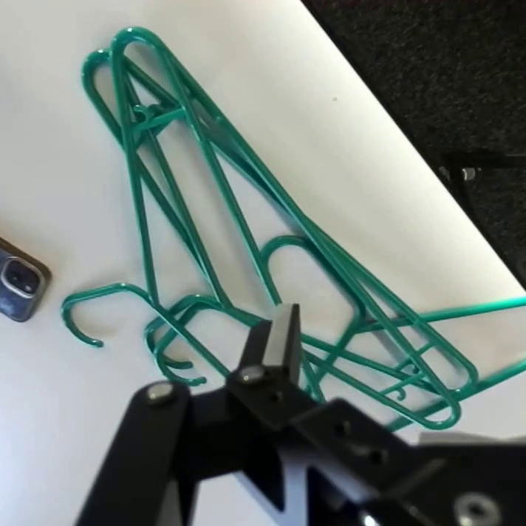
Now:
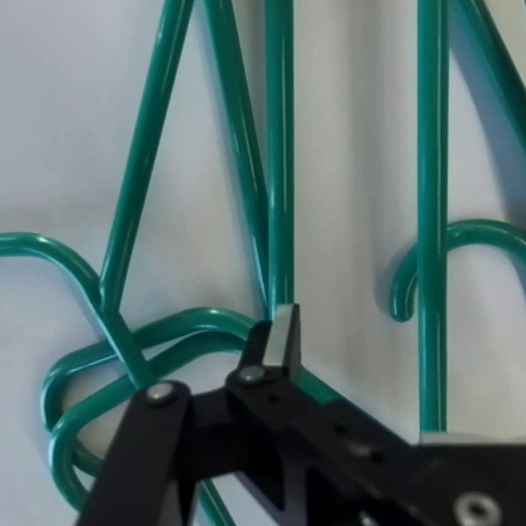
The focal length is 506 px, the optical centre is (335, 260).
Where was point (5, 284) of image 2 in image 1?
[116, 302]
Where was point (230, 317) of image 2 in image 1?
[201, 296]
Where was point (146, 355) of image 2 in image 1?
[176, 318]
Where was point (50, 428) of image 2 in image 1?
[152, 352]
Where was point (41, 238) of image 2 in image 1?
[123, 284]
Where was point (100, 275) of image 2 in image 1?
[147, 291]
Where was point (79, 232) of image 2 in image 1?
[136, 278]
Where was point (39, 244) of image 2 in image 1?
[123, 287]
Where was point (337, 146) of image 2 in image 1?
[216, 222]
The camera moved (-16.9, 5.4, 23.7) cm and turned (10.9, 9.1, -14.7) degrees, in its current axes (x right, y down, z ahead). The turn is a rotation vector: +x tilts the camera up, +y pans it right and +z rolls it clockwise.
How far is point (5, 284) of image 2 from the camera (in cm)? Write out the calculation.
In image 1: (116, 302)
Lens distortion: small
With the camera's turn undone = (116, 302) rotated by (-10.9, -9.1, 14.7) degrees = (-11, 333)
Parallax in y = 333 - 284 = 49 px
Pixels from centre = 333 - 260 = 73 px
Depth = (focal length * move down - pixels from centre * move ahead) / parallax = (506 * 5.4 - 73 * 23.7) / 49 = (2732.4 - 1730.1) / 49 = 1002.3 / 49 = 20.5 cm
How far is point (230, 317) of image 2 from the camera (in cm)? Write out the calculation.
In image 1: (201, 296)
Lens distortion: small
With the camera's turn undone = (201, 296) rotated by (-10.9, -9.1, 14.7) degrees = (88, 350)
Parallax in x = 88 - 230 = -142 px
Pixels from centre = 88 - 335 = -247 px
Depth = (focal length * move right - pixels from centre * move ahead) / parallax = (506 * (-16.9) - (-247) * 23.7) / (-142) = (-8551.4 - (-5853.9)) / (-142) = -2697.5 / (-142) = 19.0 cm
